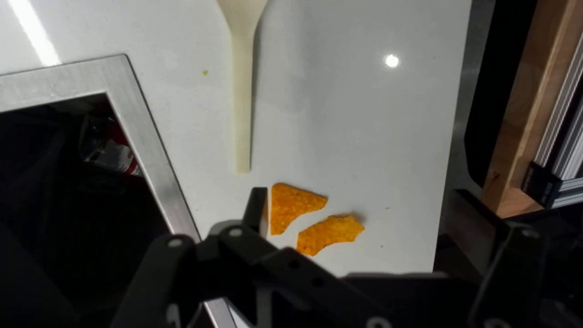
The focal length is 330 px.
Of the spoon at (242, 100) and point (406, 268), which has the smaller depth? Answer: the spoon at (242, 100)
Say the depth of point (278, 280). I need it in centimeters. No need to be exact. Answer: 9 cm
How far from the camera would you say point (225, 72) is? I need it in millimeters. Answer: 191 mm
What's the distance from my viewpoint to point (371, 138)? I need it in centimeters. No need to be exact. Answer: 24 cm
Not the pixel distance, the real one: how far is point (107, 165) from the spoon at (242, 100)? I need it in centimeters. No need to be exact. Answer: 32 cm
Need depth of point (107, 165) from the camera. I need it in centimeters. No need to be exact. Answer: 43 cm
